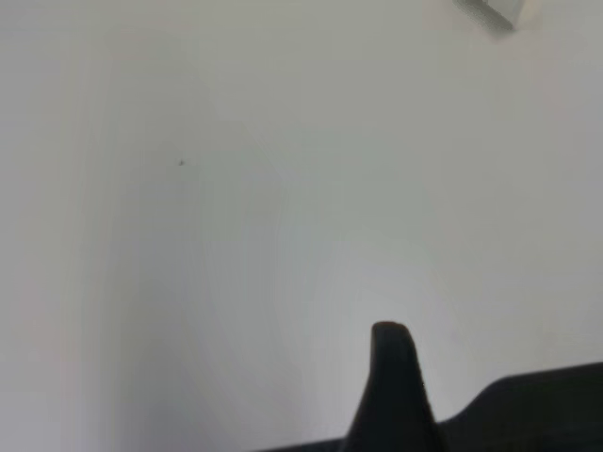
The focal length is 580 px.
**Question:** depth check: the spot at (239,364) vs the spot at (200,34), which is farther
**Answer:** spot at (200,34)

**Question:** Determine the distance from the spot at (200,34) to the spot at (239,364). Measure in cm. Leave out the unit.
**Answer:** 31.5

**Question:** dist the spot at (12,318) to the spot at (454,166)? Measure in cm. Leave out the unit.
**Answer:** 39.7

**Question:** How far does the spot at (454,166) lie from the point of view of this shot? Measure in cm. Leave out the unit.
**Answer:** 52.6

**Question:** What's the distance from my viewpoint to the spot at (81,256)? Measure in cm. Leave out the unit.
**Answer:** 48.7

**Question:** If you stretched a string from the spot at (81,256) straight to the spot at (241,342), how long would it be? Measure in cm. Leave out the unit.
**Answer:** 15.3

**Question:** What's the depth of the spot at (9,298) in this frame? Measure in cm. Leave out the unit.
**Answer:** 47.4

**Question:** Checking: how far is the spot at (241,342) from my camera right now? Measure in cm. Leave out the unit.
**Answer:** 47.1

